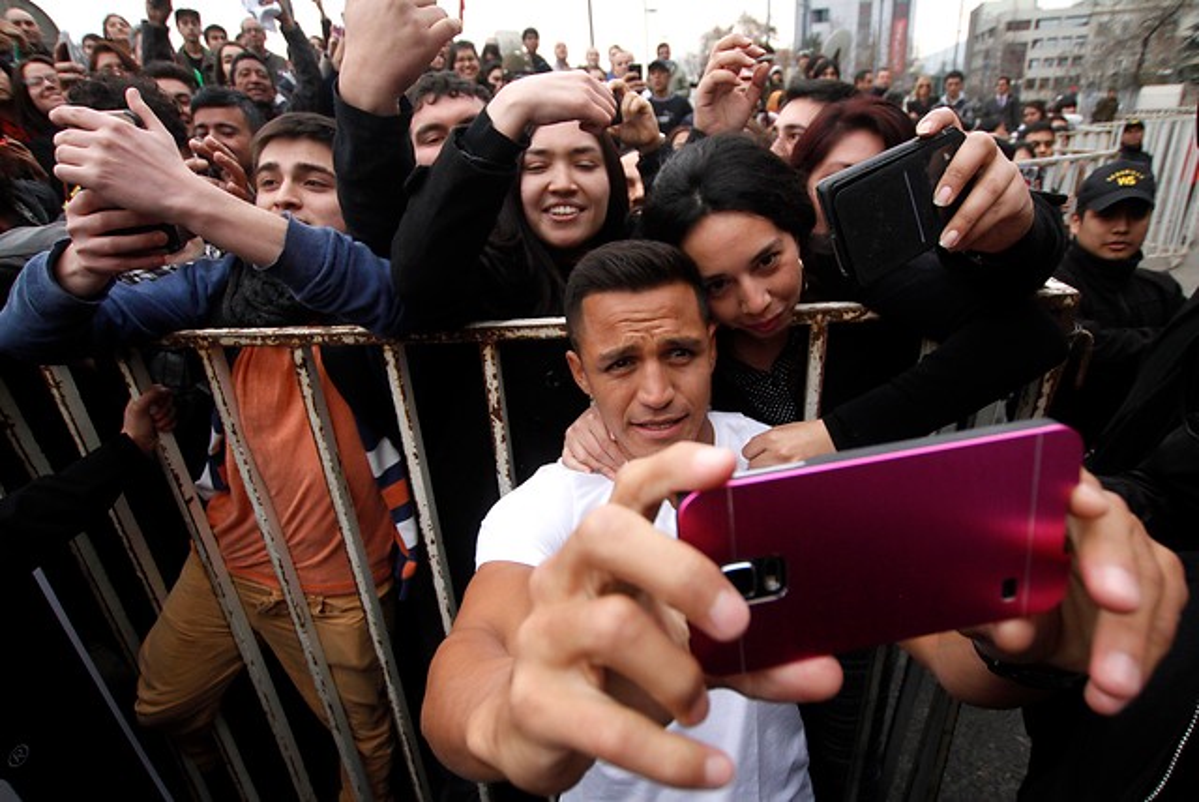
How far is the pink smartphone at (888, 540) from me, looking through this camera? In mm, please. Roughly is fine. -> 266
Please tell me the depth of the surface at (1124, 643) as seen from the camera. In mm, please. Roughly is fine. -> 267
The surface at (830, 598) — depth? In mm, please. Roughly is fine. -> 269
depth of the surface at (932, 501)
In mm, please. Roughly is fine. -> 262
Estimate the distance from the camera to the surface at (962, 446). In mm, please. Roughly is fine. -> 255
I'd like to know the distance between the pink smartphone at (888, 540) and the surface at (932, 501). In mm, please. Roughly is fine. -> 19
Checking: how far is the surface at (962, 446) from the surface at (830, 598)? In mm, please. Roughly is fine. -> 66
